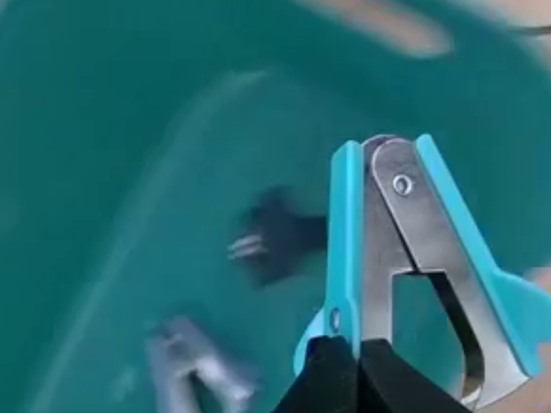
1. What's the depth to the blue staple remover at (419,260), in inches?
4.9 inches
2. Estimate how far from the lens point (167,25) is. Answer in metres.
0.255 metres
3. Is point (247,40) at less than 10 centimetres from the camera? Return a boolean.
false
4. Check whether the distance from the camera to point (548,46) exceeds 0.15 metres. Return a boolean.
true
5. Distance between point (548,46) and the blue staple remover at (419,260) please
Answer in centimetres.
19.6 centimetres
